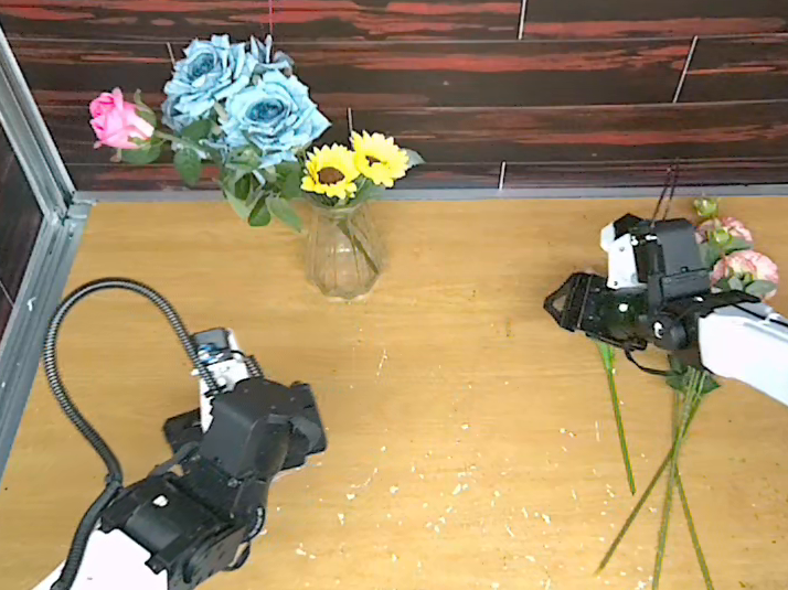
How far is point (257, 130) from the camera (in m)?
0.786
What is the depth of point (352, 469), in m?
0.950
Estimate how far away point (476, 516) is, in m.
0.913
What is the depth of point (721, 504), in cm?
92.3
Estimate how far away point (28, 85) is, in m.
1.107
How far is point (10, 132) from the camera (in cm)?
112.8
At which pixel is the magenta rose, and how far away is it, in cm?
(117, 122), 74.4 cm
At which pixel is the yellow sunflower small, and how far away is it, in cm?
(381, 158), 96.2 cm
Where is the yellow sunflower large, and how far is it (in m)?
(329, 170), 0.964 m
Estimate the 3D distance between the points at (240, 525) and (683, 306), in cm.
43.3
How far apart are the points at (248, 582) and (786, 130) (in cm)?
95.4
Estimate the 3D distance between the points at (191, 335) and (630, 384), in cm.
56.8
